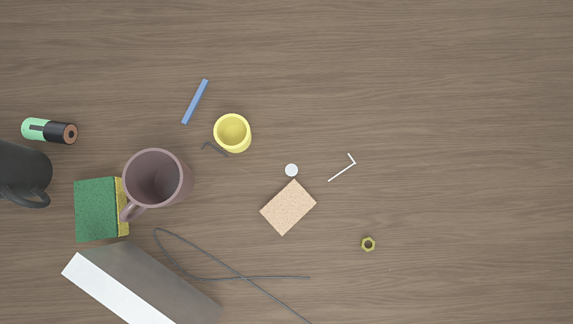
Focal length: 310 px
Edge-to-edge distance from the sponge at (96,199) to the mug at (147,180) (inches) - 0.6 inches
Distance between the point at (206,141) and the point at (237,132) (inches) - 2.0 inches
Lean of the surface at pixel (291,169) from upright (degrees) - 90°
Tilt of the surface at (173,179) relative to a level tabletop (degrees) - 0°
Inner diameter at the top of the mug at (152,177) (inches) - 2.7 inches
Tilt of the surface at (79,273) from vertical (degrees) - 90°
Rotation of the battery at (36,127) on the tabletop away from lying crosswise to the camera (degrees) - 8°
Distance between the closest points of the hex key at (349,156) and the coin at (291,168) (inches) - 1.9 inches
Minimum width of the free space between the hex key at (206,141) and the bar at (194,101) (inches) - 1.6 inches
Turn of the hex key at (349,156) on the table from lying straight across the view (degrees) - 34°
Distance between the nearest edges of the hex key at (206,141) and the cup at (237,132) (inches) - 0.2 inches
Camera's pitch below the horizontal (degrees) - 82°
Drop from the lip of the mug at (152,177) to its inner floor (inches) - 3.0 inches
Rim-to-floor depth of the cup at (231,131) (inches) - 1.6 inches
